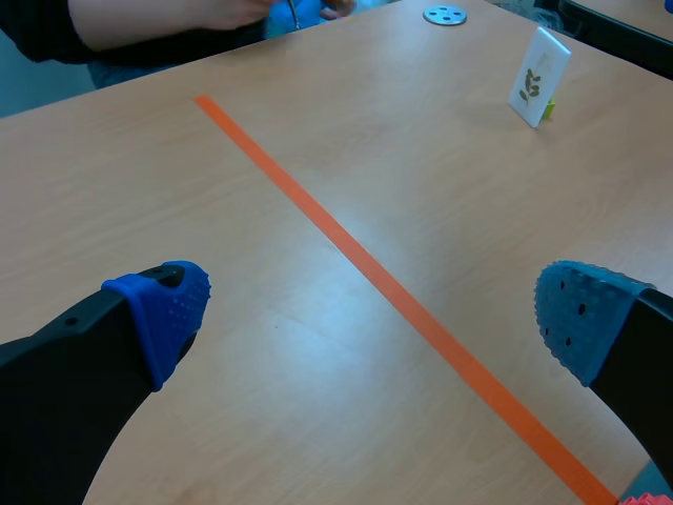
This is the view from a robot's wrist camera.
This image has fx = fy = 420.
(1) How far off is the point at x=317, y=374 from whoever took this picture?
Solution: 12.2 inches
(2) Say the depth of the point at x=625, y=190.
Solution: 17.3 inches
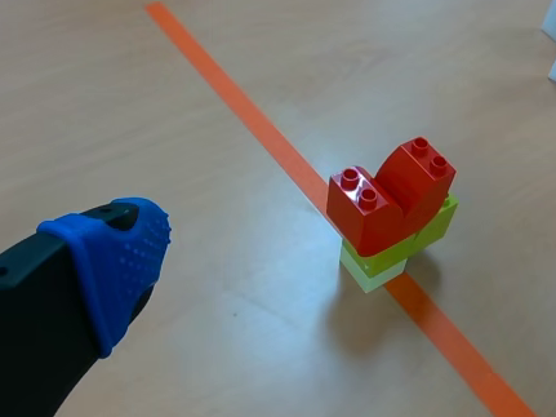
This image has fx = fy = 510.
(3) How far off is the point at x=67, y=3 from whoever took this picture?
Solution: 20.2 inches
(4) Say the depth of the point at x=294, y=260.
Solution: 13.3 inches
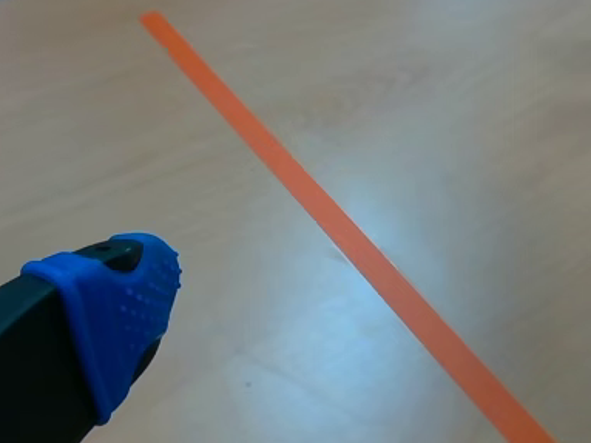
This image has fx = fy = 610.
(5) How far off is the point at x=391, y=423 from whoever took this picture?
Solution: 11.8 inches
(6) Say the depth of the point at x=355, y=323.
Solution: 13.2 inches
